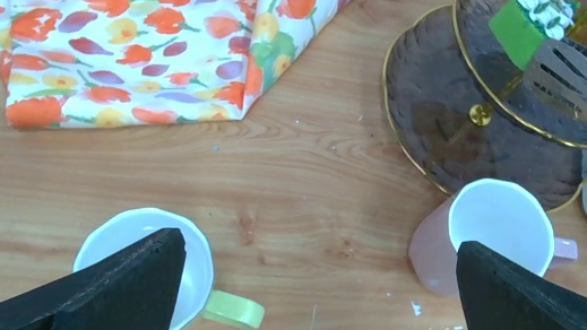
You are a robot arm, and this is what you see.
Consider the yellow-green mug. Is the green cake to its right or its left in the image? right
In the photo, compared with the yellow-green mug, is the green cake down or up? up
